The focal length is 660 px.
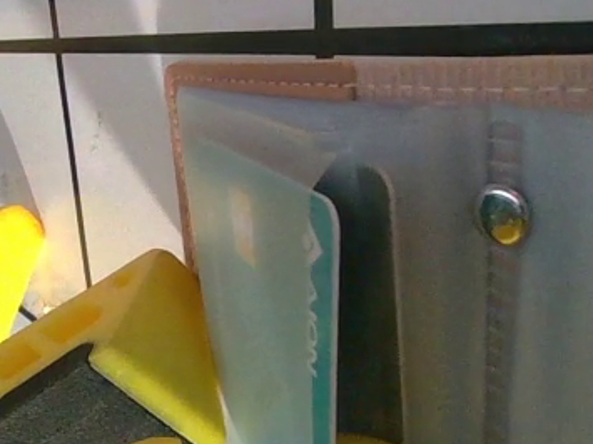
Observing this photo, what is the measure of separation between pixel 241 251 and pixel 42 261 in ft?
0.47

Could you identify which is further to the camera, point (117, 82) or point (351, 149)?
point (117, 82)

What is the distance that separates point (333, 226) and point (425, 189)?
1.4 centimetres

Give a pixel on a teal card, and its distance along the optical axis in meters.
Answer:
[279, 353], 0.091 meters

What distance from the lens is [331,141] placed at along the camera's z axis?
0.285 feet

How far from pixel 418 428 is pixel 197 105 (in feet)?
0.22

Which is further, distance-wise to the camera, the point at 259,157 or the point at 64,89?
the point at 64,89

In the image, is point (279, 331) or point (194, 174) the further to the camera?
point (194, 174)

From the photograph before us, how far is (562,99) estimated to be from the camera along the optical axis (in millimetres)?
72

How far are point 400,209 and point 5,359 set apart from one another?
7.1 centimetres

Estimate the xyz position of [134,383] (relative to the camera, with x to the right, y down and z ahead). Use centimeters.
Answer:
(-2.6, 2.6, 10.5)

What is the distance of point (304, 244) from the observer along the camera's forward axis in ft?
0.26

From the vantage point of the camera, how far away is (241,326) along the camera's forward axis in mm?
105

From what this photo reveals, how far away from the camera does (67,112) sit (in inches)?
6.99

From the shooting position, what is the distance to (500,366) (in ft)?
0.27

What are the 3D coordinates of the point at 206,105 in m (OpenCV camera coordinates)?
(-0.016, -0.021, 0.119)

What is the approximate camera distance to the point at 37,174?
0.670 ft

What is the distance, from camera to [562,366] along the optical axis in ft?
0.25
